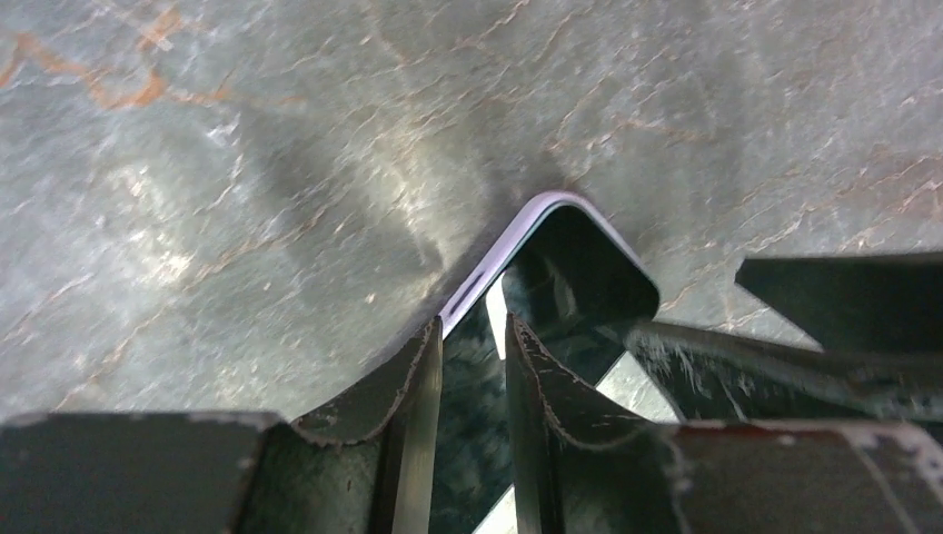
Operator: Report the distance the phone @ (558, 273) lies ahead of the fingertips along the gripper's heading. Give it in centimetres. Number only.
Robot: 4.1
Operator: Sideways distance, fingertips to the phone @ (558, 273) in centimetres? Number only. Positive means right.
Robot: 3.4
